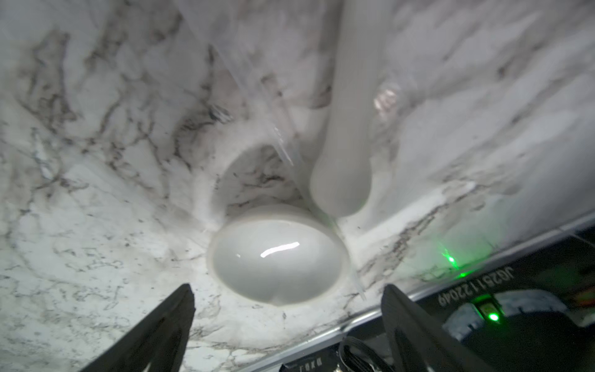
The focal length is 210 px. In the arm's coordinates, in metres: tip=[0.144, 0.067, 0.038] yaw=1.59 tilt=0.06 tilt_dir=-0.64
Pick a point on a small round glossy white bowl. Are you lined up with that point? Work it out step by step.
Small round glossy white bowl: pixel (276, 258)
Going straight down, the gripper lands at: (287, 267)
Gap right in the picture ≈ -0.006 m
Gap up in the picture ≈ 0.005 m
Picture right, in the arm's axes = (cos(yaw), sin(yaw)) = (cos(1.59), sin(1.59)) = (-0.019, 1.000)
Picture up, in the arm's axes = (-sin(yaw), cos(yaw)) = (-1.000, -0.019)
Move = gap right × picture right + gap up × picture up = -0.006 × (-0.019, 1.000) + 0.005 × (-1.000, -0.019) = (-0.005, -0.006) m
Target = tip + move = (0.144, 0.067) + (-0.005, -0.006) = (0.139, 0.061) m
Distance to move = √((-0.005)² + (-0.006)²) = 0.008 m
Lined up (within 0.02 m)? 0.008 < 0.02, so yes
